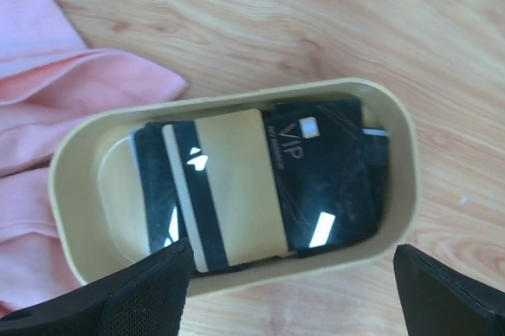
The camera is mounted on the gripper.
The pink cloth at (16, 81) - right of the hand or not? No
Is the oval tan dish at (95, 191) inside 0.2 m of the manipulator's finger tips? Yes
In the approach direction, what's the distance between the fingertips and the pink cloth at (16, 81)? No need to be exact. 7 cm
